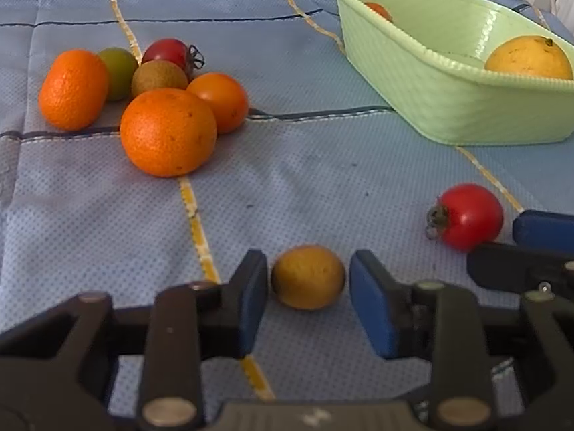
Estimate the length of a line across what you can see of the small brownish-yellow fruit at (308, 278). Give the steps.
True size ≈ 2.1 cm
Edge pixels: (308, 245), (308, 309)
Size in the image = 309 - 245 = 64 px
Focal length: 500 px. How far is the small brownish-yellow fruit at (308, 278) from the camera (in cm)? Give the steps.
Distance = focal length · true size / size in the image = 500 · 2.1 / 64 = 16.4 cm
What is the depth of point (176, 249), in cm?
17.0
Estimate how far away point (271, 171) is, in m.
0.220
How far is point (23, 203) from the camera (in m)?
0.168
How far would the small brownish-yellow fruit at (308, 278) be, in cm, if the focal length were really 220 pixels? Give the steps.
Distance = focal length · true size / size in the image = 220 · 2.1 / 64 = 7.2 cm
